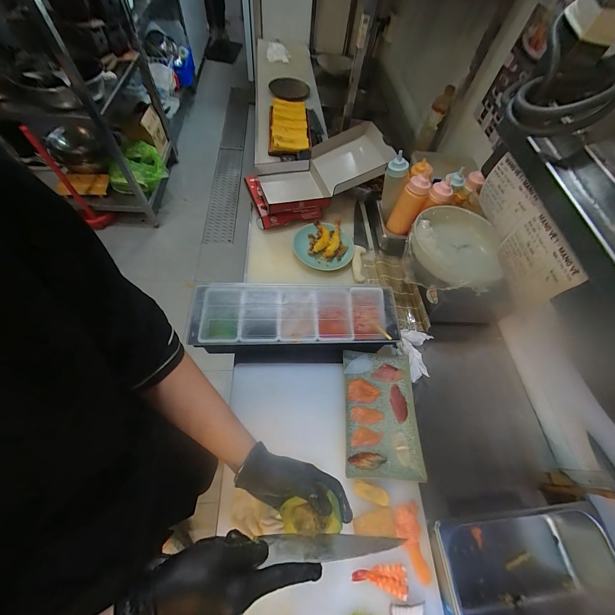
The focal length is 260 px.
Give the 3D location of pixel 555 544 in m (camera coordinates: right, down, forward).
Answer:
(0.502, 0.479, 0.529)

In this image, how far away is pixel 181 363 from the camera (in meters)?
0.396

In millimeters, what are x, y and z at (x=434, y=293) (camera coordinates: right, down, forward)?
(338, -38, 697)

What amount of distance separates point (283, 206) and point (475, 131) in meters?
0.693

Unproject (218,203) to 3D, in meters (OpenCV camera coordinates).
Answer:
(-0.686, -0.803, 2.021)

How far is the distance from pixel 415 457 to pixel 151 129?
7.740 feet

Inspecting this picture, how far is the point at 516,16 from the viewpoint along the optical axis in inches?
28.85

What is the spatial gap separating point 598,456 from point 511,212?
627 mm

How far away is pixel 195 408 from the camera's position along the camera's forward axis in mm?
383

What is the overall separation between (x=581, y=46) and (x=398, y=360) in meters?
0.558

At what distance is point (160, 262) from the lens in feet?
6.618

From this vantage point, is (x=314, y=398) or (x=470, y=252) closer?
(x=314, y=398)

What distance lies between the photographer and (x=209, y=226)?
1966 millimetres

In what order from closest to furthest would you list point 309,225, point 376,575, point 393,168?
point 376,575 < point 393,168 < point 309,225

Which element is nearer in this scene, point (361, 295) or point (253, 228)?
point (361, 295)

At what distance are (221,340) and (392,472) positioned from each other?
452mm

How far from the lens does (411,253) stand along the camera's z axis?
0.647 metres

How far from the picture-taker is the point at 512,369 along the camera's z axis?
669 mm

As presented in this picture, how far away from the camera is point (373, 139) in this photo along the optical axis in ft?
2.847

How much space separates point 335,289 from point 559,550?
2.289 feet

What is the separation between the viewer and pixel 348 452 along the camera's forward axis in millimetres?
543

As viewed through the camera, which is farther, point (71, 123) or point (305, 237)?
point (71, 123)

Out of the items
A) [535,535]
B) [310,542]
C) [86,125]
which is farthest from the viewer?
[86,125]
